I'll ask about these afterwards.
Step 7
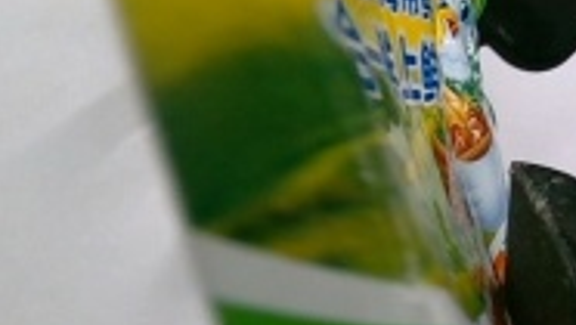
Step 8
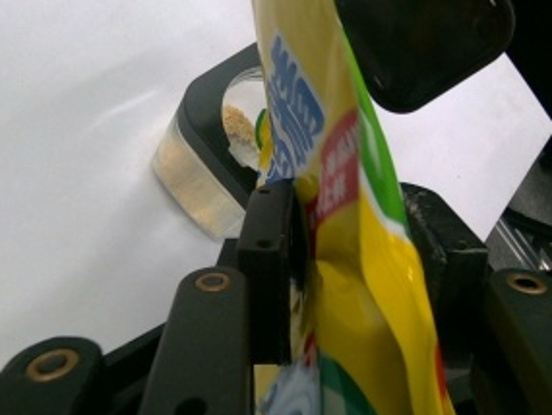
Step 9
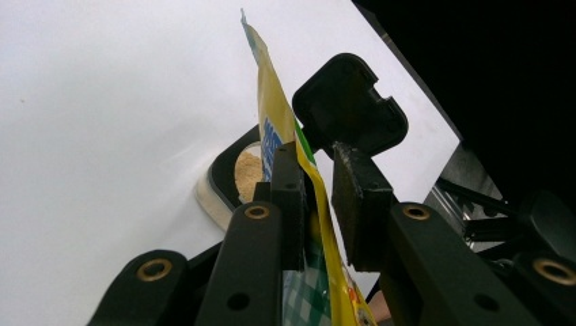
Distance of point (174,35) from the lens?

In this image, the depth of point (174,35) is roughly 306 millimetres.

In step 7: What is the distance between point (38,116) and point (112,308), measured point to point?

Going straight from point (38,116) to point (112,308) covers 81 millimetres.

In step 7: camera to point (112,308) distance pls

The image puts point (112,308) at a depth of 248 millimetres.

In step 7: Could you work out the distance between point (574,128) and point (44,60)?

Straight-line distance, point (574,128) to point (44,60): 269 millimetres.

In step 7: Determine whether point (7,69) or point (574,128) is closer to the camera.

Comparing point (7,69) with point (574,128), the nearer to the camera is point (7,69).

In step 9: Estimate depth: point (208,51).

From the lens, point (208,51) is about 319 millimetres away.

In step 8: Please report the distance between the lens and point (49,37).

Measured from the camera, point (49,37) is 241 millimetres away.

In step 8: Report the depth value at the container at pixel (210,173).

The distance from the camera to the container at pixel (210,173) is 192 millimetres.

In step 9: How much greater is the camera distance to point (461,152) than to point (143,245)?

With point (143,245) set to zero depth, point (461,152) sits at 1253 millimetres.

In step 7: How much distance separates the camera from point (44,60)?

The distance between the lens and point (44,60) is 288 millimetres.

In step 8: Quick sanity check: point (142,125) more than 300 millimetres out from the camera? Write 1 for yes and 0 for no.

0

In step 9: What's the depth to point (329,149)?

Point (329,149) appears at a camera distance of 236 millimetres.

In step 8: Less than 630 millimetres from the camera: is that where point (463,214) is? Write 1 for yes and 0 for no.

1

